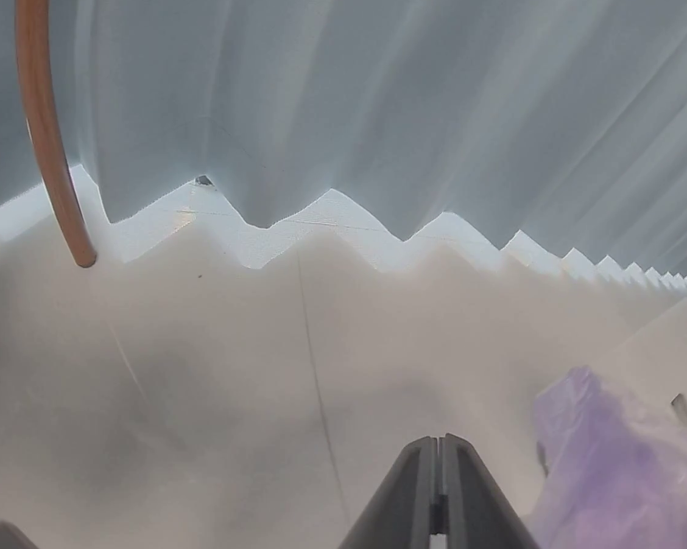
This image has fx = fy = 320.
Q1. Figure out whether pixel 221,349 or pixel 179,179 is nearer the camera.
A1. Pixel 221,349

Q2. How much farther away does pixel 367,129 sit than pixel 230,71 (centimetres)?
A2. Around 7.9 cm

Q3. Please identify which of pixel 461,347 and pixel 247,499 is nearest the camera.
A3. Pixel 247,499

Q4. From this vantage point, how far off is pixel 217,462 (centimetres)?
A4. Around 25.9 cm

